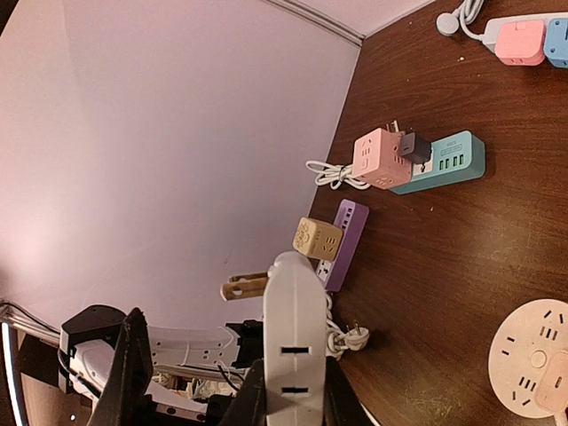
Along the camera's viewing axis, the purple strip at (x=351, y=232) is 493 millimeters out.
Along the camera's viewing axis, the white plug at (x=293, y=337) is 74 millimeters out.
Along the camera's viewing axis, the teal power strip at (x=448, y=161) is 325 millimeters out.
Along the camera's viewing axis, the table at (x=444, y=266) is 323 millimeters out.
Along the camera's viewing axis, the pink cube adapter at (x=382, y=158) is 359 millimeters out.
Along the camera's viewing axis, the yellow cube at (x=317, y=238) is 472 millimeters out.
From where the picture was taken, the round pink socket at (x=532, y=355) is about 168 millimeters away.
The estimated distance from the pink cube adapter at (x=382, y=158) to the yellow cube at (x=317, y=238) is 172 millimeters.
